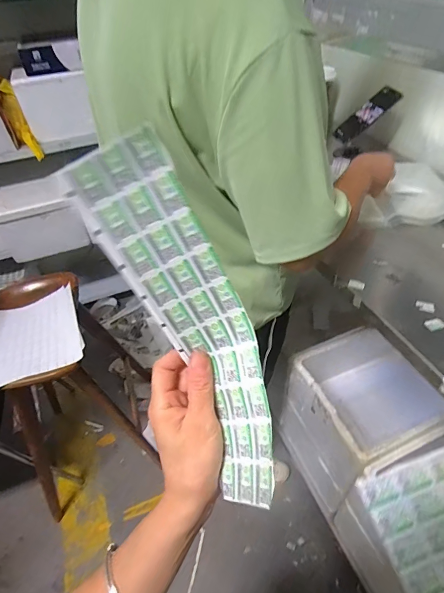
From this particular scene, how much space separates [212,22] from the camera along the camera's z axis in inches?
13.53

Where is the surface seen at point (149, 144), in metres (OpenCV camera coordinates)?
(-0.044, -0.091, 0.207)

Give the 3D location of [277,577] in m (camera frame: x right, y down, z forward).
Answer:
(0.179, 0.916, 1.129)

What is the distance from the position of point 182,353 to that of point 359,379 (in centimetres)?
97.2

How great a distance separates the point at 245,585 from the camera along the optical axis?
3.686 ft

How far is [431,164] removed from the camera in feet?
2.878

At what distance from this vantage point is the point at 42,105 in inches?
50.91

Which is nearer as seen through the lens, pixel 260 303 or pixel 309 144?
pixel 309 144

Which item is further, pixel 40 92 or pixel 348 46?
pixel 40 92

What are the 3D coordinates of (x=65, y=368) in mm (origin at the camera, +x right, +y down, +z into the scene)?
(-367, 168, 813)

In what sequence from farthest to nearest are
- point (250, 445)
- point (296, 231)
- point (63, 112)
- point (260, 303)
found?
point (63, 112) → point (260, 303) → point (296, 231) → point (250, 445)

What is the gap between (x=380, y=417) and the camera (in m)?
1.029

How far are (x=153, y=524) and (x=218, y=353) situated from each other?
0.139m

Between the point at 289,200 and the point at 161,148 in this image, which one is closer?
the point at 161,148

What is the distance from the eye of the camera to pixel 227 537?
3.914 feet

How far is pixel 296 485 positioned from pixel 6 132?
1674 mm

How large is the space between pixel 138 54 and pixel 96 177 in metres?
0.272

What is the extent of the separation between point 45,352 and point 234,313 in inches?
29.35

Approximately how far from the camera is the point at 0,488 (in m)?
1.313

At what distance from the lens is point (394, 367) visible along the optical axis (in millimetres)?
1065

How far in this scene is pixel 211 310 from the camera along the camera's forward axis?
0.266 m

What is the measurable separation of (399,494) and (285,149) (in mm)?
351

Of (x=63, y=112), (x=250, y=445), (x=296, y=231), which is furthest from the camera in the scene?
(x=63, y=112)
